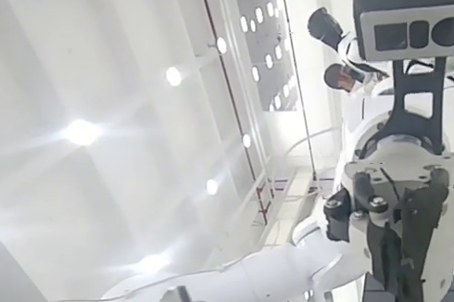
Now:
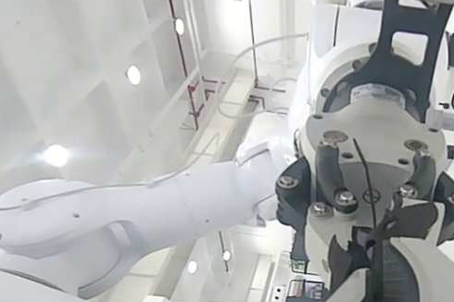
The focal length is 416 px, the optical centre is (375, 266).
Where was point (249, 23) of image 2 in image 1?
[304, 127]
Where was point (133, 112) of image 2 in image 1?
[212, 217]
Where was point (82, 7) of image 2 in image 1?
[171, 140]
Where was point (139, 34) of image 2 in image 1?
[215, 153]
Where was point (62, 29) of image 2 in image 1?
[156, 160]
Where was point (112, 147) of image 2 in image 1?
[196, 250]
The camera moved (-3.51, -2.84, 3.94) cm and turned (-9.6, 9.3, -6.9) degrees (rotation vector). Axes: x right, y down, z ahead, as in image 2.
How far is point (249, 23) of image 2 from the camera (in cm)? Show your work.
Match in image 1: (304, 127)
Lens distortion: small
Without the rotation = (304, 127) rotated by (9.6, -9.3, 6.9) degrees = (247, 23)
Shift in x = 247 − 249 = -2 px, too small to triangulate
Estimated depth ≈ 598.9 cm
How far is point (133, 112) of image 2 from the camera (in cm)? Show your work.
Match in image 1: (212, 217)
Lens distortion: small
Without the rotation = (212, 217) rotated by (9.6, -9.3, 6.9) degrees = (132, 110)
Shift in y = 110 − 112 = -2 px, too small to triangulate
Estimated depth ≈ 541.7 cm
